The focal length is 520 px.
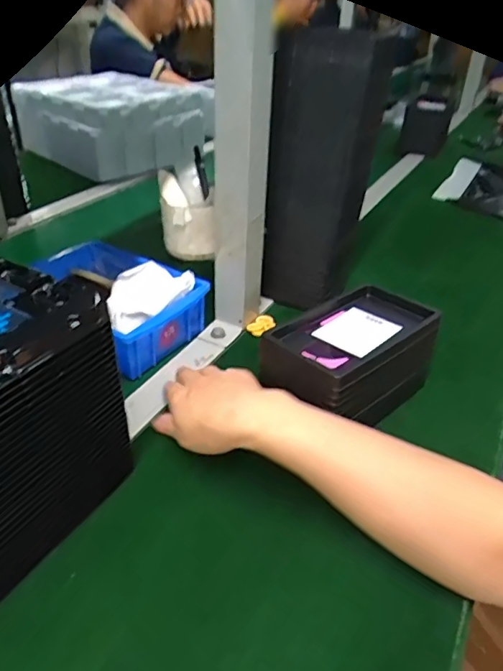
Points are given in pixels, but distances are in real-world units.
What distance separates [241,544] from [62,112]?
1015 mm

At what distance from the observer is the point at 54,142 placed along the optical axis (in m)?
1.133

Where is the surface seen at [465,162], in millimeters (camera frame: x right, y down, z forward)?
(549, -446, 1323)

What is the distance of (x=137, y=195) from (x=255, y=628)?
0.841 m

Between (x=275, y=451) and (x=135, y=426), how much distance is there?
16.6cm

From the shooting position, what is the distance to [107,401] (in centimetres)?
39.7

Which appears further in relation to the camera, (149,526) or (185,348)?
(185,348)

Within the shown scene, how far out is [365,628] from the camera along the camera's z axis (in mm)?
337

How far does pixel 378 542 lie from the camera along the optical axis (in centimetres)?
37.5

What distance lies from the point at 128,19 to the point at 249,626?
1873mm

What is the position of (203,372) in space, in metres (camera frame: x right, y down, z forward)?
(-0.045, 0.035, 0.488)

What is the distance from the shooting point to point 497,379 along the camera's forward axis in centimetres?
53.5

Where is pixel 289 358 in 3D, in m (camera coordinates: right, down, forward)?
(0.033, 0.020, 0.445)

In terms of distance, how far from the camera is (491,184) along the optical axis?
1260mm

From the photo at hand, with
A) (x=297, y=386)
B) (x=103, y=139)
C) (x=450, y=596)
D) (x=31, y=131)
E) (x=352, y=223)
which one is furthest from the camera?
(x=31, y=131)

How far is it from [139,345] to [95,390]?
0.149 meters

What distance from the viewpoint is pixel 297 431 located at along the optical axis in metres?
0.374

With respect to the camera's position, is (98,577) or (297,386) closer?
(98,577)

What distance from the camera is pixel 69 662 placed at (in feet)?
1.051

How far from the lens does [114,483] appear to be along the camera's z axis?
0.434 metres

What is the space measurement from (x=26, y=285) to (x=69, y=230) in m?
0.623

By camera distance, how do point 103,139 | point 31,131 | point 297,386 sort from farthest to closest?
point 31,131 > point 103,139 > point 297,386
